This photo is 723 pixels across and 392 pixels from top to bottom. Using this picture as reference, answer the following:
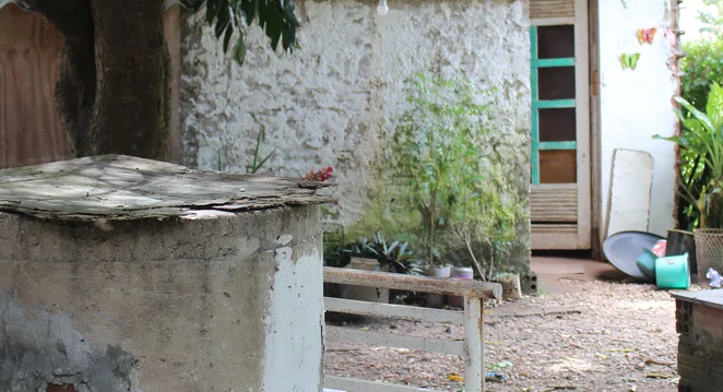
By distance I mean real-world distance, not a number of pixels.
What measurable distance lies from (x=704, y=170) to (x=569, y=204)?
1278mm

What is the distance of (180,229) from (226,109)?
5.36m

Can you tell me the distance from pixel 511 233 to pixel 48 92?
3.46 meters

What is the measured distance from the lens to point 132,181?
2.68m

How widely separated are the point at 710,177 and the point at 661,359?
12.9 ft

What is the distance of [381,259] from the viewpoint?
7.39 m

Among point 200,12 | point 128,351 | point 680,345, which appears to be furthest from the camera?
point 200,12

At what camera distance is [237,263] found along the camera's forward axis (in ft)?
7.66

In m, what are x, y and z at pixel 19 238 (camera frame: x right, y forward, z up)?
(-0.72, 2.27, -0.09)

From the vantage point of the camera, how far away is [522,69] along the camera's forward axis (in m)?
7.95

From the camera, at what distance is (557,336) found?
22.0 ft

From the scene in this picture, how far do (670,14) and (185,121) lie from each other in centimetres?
484

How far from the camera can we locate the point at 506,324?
6990 millimetres

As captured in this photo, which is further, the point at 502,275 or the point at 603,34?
the point at 603,34

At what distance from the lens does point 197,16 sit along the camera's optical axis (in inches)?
291

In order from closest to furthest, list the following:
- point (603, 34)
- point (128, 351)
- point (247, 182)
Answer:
point (128, 351) < point (247, 182) < point (603, 34)

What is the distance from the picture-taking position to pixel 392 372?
19.0 ft

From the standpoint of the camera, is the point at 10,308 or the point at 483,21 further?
the point at 483,21

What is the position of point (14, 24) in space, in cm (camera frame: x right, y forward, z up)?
(-237, 742, 117)

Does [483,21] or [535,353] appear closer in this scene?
[535,353]

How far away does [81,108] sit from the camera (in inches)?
207

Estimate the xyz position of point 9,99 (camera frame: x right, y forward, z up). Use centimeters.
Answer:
(-242, 746, 66)

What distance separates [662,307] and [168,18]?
4084 mm
